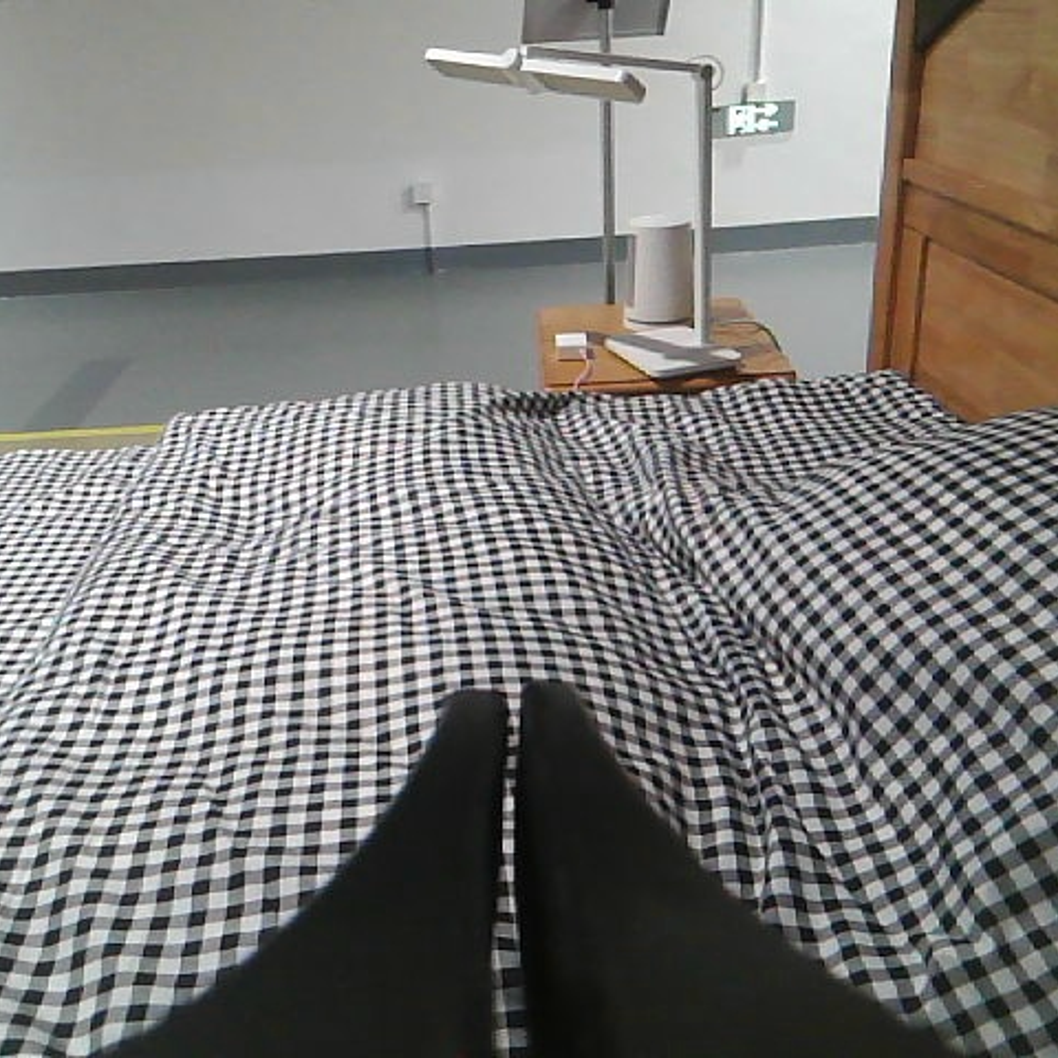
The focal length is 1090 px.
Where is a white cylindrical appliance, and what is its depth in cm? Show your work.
Location: (657, 252)
Edges: (657, 217), (657, 322)
Size in pixels = 322 − 217 = 105 px
Physical size ≈ 18.1 cm
Depth = focal length × physical size / size in pixels = 1090 × 18.1 / 105 = 187.9 cm
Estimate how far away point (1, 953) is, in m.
0.602
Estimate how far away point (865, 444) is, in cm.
131.3
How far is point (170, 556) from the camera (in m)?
1.079
